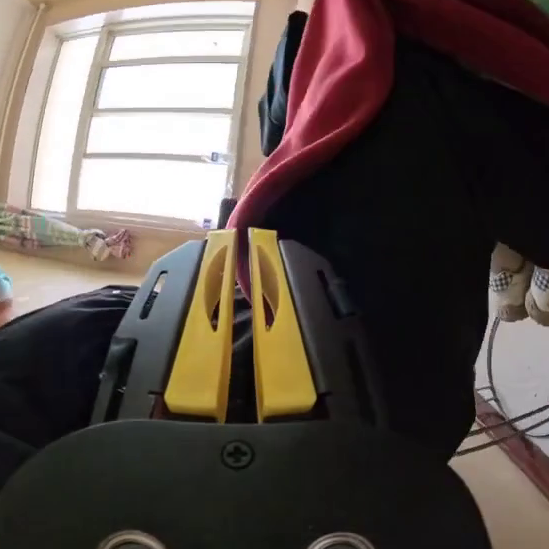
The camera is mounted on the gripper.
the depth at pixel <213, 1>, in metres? 1.722 metres
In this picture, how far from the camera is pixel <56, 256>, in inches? 80.4 inches
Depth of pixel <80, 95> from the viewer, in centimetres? 203.8 centimetres
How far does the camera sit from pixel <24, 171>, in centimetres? 206.7 centimetres
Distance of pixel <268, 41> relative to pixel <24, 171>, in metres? 2.829 metres
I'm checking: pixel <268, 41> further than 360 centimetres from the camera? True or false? False
